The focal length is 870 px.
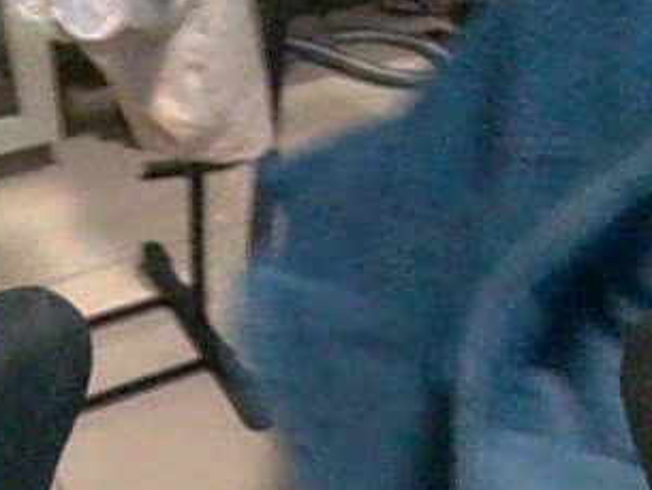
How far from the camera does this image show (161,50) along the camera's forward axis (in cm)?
91.0

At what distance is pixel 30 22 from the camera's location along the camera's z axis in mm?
804

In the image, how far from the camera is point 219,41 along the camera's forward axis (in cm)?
89.8

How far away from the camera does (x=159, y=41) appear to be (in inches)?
35.68

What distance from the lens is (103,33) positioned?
76.8 centimetres

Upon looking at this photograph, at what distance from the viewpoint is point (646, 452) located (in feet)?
0.320

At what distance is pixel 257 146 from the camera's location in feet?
3.297

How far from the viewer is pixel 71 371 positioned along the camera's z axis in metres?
0.095
